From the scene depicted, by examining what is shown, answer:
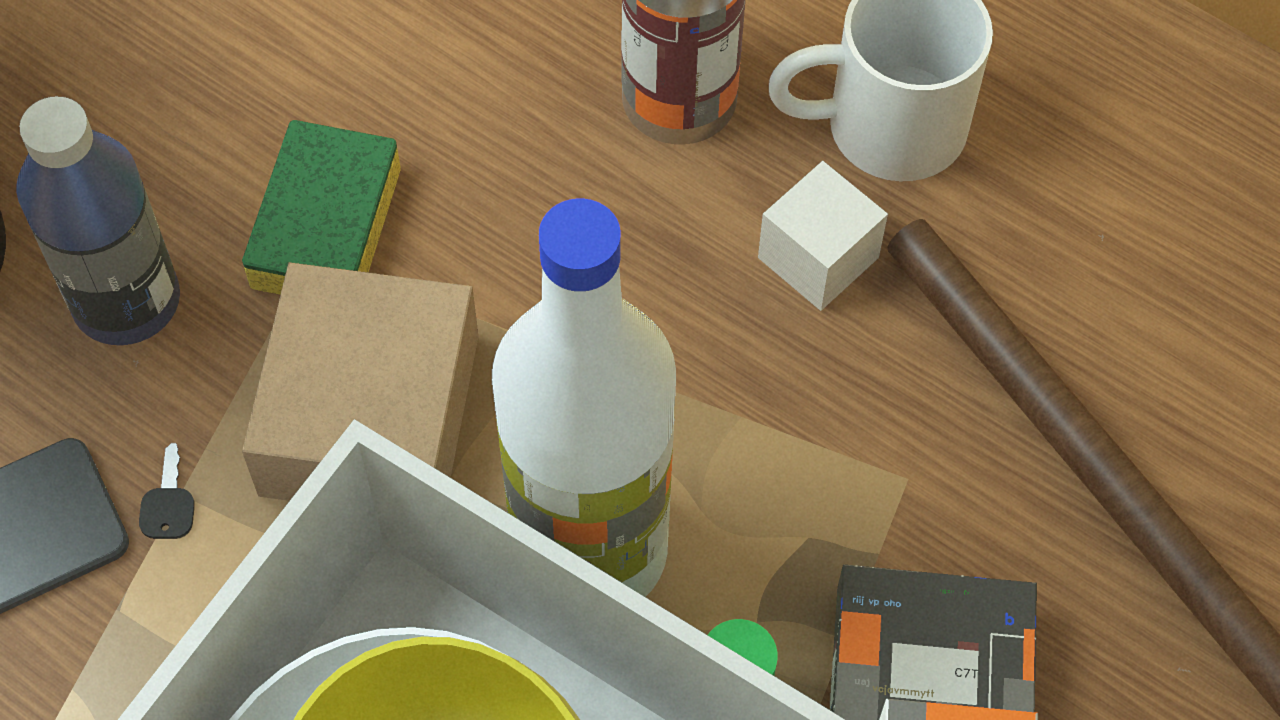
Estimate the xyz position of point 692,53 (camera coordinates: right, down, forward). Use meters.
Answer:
(0.026, -0.154, 1.110)

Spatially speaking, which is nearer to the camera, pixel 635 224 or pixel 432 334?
pixel 432 334

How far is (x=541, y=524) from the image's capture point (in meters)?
0.971

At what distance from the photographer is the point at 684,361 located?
3.692ft

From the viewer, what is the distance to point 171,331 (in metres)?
1.131

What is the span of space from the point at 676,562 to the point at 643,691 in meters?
0.079

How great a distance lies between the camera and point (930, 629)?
40.43 inches

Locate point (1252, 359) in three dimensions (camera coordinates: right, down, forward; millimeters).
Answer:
(312, 0, 1128)

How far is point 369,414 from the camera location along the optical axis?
1050 mm

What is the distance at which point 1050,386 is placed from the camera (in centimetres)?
109.2

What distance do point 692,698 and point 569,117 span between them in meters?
0.355

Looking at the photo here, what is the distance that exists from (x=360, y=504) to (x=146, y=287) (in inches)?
6.77

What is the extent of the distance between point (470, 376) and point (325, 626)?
14.9 centimetres

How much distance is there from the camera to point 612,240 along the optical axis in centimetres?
80.9

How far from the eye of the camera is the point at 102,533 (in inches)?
42.17

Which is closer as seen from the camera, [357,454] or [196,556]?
[357,454]

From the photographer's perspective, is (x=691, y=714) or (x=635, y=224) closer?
(x=691, y=714)
